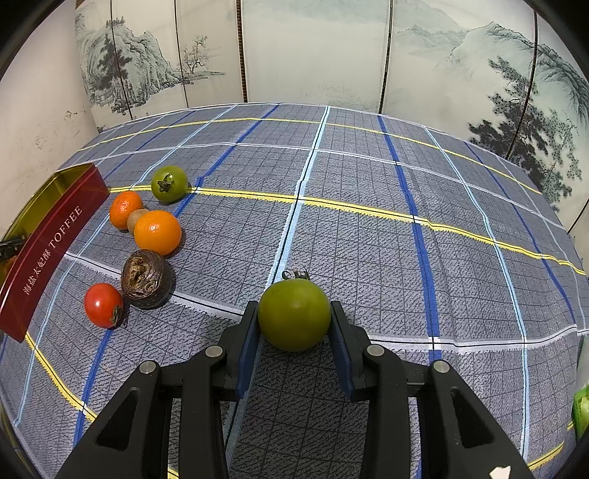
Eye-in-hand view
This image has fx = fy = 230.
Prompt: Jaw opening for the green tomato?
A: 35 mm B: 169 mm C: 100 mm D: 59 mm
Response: A: 35 mm

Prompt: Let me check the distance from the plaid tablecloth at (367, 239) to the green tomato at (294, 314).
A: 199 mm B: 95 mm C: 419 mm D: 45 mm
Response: B: 95 mm

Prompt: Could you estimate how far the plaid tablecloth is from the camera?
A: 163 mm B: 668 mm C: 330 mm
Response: A: 163 mm

